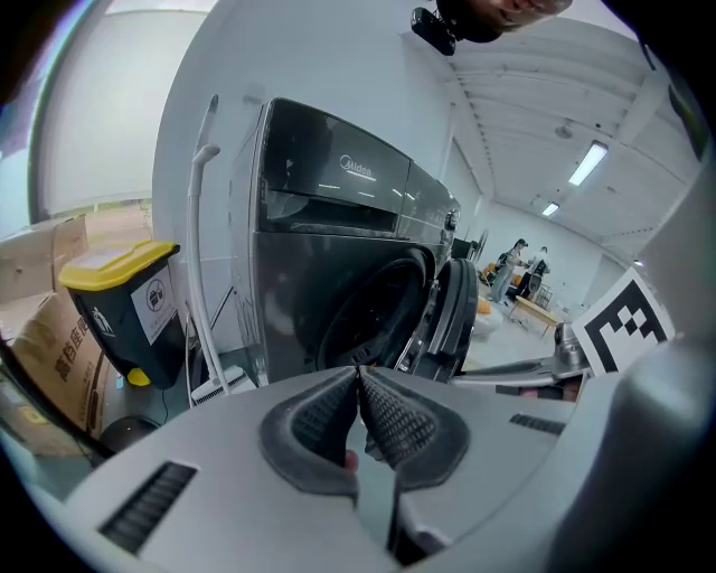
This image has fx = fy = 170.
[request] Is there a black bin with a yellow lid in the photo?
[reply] Yes, there is.
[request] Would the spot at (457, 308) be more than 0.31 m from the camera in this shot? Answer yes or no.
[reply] no
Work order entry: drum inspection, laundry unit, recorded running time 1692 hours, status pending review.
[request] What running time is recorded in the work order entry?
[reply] 1692 hours
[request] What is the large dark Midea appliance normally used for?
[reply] It is normally used for washing laundry.
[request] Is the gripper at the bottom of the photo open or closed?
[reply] Nearly closed, with tips touching
